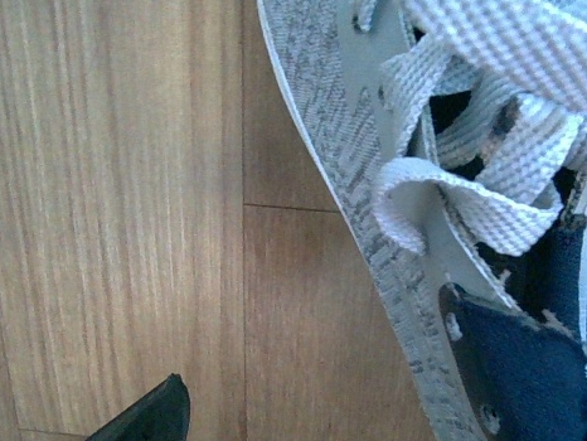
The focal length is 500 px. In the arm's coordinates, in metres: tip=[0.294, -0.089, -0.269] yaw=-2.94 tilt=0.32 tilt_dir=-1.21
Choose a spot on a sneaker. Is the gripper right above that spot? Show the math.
Sneaker: pixel (490, 126)
Spot straight below the gripper: (377, 300)
Gap right in the image ≈ 0.011 m
Gap up in the image ≈ 0.050 m
Image right, in the arm's axes = (cos(yaw), sin(yaw)) = (cos(-2.94), sin(-2.94)) = (-0.980, -0.200)
Image up, in the arm's axes = (-sin(yaw), cos(yaw)) = (0.200, -0.980)
Move = gap right × image right + gap up × image up = 0.011 × (-0.980, -0.200) + 0.050 × (0.200, -0.980) = (-0.001, -0.051) m
New position = tip + move = (0.294, -0.089) + (-0.001, -0.051) = (0.293, -0.140) m
Distance to move = √((-0.001)² + (-0.051)²) = 0.051 m
Lined up (within 0.02 m)? 0.051 ≥ 0.02, so no
